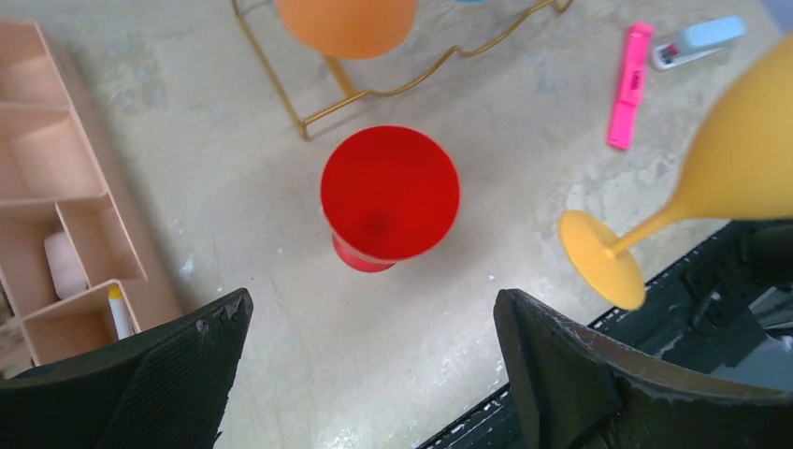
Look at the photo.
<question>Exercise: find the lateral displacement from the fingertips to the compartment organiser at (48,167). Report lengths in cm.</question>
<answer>Estimate: 28.9 cm left.</answer>
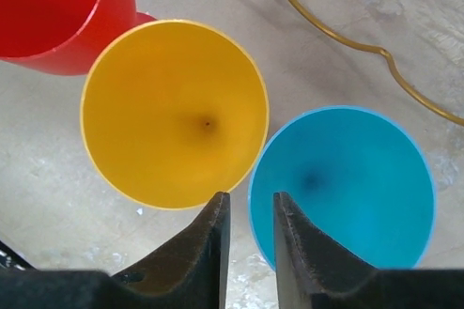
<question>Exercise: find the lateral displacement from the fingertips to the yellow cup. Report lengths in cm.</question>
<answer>Estimate: 5.1 cm left.</answer>
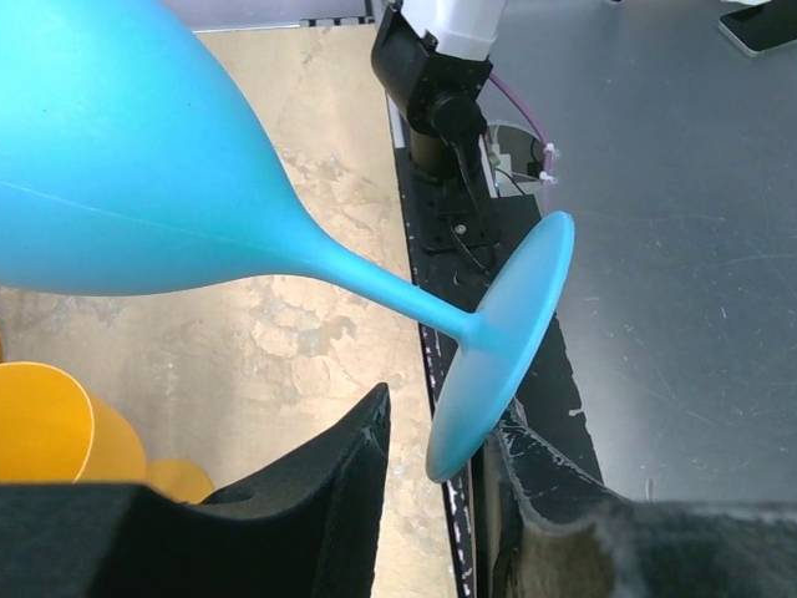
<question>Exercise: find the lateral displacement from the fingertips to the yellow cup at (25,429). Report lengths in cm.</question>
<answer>Estimate: 21.7 cm left.</answer>
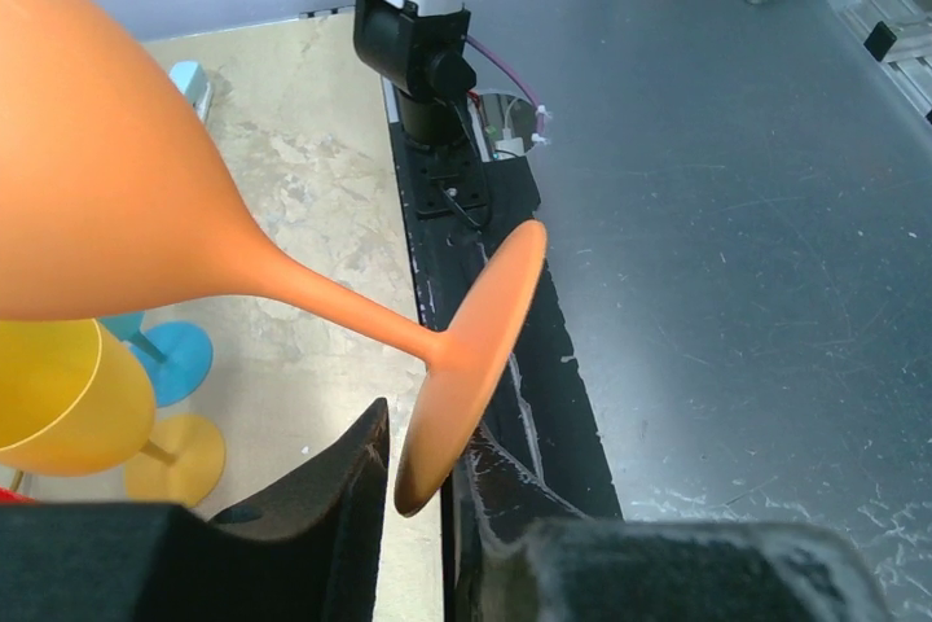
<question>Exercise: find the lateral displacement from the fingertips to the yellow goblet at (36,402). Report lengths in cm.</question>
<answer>Estimate: 22.9 cm left.</answer>
